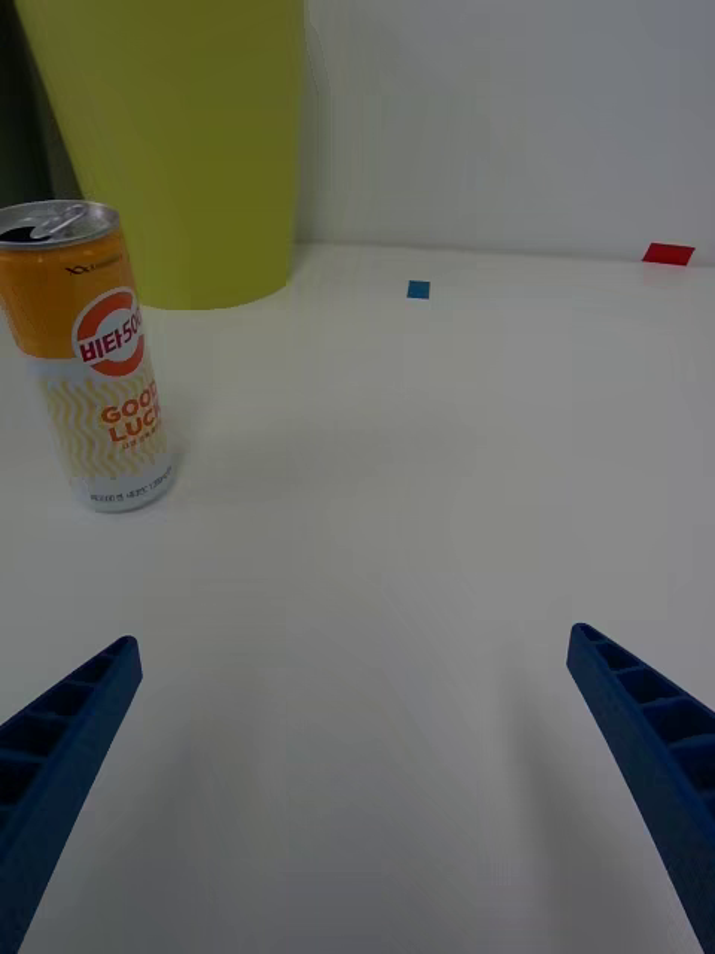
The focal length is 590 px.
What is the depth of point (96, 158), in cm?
39.6
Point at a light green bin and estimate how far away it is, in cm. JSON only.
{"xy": [175, 142], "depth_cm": 38.2}
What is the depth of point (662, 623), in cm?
24.5
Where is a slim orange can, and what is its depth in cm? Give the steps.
Pixel: (94, 359)
Opposite edges: (46, 202), (117, 512)
Size in pixels = √((117 - 46)² + (512 - 202)²) = 318 px
True size ≈ 13.7 cm
Depth = focal length × true size / size in pixels = 590 × 13.7 / 318 = 25.4 cm
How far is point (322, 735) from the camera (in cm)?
20.5
